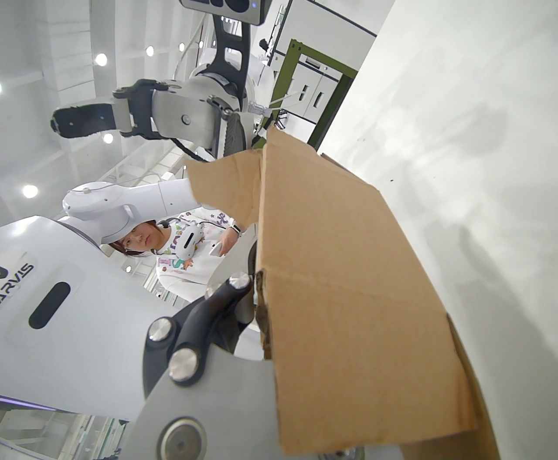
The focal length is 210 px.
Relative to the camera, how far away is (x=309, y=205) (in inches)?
3.58

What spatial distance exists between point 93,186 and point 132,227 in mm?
122

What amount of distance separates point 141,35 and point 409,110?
5748 mm

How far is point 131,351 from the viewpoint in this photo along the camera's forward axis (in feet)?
1.070

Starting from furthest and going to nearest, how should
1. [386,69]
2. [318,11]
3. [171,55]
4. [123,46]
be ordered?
[171,55] > [123,46] > [318,11] > [386,69]

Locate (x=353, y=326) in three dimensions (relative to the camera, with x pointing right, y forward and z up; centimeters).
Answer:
(2.4, 6.1, -3.3)

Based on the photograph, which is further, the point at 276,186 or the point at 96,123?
the point at 96,123

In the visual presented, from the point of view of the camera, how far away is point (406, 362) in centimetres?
6.2

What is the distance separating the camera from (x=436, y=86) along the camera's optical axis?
0.758 ft

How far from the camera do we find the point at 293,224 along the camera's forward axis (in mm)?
80

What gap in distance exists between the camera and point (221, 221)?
96.7cm

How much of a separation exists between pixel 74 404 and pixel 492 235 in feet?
1.799

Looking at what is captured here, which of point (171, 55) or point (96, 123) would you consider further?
point (171, 55)

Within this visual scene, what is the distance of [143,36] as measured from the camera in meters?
3.894

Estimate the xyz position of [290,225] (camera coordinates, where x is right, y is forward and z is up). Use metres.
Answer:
(0.006, 0.079, -0.003)

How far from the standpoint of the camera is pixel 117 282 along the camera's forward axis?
35.9cm

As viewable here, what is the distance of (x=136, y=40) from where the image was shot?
3.813 meters

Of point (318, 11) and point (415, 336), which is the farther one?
point (318, 11)

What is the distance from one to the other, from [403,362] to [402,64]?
0.405 meters

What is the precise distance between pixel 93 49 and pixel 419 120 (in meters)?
5.680

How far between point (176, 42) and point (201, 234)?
5975mm

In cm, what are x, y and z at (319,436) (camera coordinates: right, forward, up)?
(1.0, 4.3, -5.0)

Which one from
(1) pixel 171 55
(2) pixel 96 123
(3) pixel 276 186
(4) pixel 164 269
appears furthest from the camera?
(1) pixel 171 55
